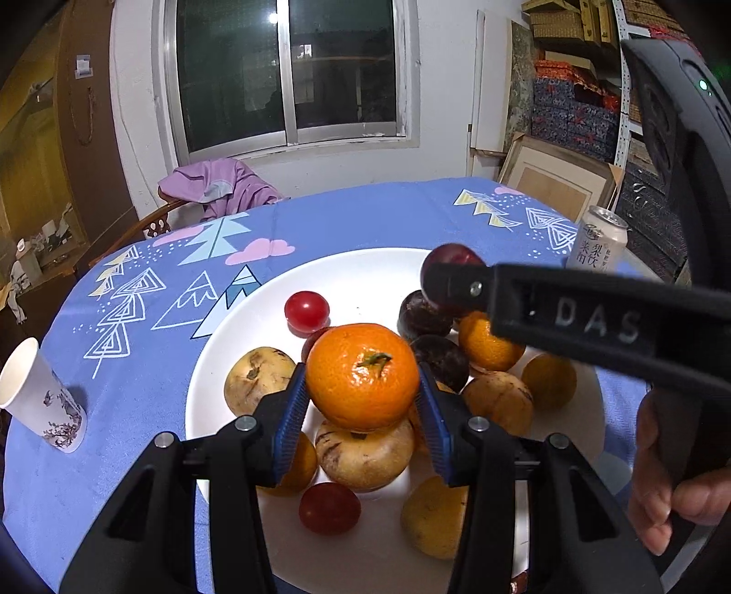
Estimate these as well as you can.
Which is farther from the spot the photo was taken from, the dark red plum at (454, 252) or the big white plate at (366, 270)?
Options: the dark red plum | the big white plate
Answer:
the big white plate
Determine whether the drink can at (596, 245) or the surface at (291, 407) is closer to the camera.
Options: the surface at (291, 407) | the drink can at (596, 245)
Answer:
the surface at (291, 407)
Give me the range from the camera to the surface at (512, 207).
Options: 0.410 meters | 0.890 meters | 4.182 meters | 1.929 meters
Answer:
0.410 meters
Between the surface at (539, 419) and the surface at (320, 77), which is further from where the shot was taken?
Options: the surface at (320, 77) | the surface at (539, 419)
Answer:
the surface at (320, 77)
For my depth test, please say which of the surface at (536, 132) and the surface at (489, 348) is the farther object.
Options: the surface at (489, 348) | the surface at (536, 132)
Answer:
the surface at (536, 132)
